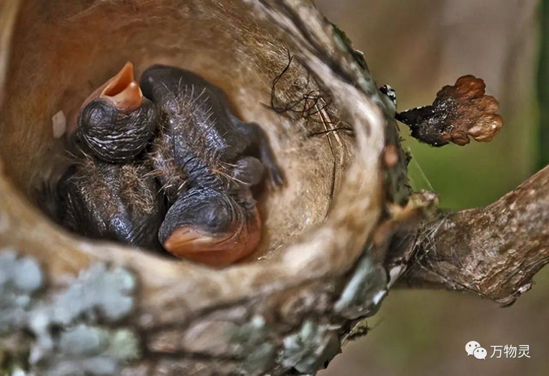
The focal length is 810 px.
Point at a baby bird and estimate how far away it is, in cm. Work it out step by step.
Pixel: (206, 168)
Edges: (181, 69), (229, 262)
Apparent span = sqrt((229 - 181)^2 + (262 - 69)^2) = 199 px
Actual span ≈ 1.9 cm
Distance = focal length * actual span / apparent span = 810 * 1.9 / 199 = 7.7 cm
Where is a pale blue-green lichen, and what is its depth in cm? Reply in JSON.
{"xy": [363, 289], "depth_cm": 5.9}
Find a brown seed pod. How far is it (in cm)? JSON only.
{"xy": [456, 115], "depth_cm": 6.8}
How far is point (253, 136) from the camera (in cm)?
7.7
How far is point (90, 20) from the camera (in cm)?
7.1
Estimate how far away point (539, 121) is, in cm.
8.3
